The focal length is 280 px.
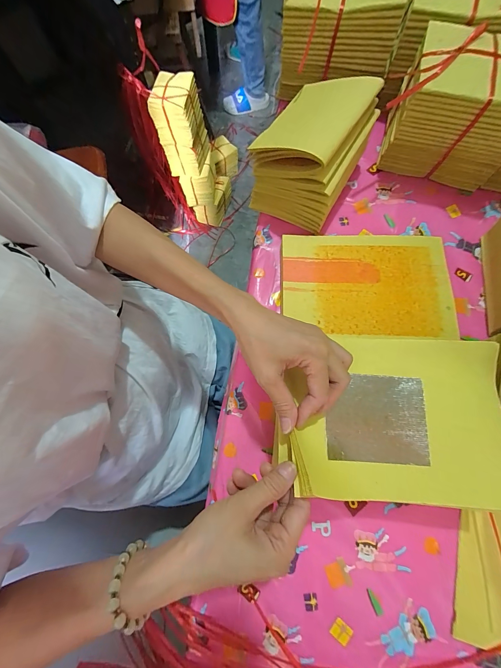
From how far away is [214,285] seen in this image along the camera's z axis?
0.28m

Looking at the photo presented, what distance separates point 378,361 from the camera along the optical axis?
30.4 centimetres

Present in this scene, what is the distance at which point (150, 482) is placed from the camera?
0.46 meters

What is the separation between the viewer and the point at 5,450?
0.614 ft

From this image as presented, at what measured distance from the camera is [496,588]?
0.30 m

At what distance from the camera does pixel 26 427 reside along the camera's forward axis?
0.21 m

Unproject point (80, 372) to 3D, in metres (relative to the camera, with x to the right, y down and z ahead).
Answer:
(-0.168, 0.038, 0.272)

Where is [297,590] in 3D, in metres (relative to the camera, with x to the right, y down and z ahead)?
(0.053, 0.290, 0.312)

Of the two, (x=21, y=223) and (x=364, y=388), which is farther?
(x=364, y=388)

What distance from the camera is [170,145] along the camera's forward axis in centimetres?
96.7

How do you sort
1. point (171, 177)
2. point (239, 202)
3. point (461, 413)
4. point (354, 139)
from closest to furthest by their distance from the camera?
point (461, 413) < point (354, 139) < point (171, 177) < point (239, 202)

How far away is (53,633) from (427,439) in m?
0.36

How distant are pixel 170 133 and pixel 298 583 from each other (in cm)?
118.3

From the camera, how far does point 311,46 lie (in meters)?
0.41

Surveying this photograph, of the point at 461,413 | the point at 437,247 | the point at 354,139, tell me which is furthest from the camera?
the point at 437,247

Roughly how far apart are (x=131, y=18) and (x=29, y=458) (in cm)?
100.7

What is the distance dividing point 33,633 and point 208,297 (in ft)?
0.99

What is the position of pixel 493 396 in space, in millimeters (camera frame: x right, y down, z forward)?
(250, 64, 284)

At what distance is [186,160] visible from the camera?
3.308 feet

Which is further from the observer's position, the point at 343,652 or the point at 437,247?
the point at 437,247

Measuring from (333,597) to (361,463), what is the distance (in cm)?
17.0

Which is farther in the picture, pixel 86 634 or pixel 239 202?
pixel 239 202

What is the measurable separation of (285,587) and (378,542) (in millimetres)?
119
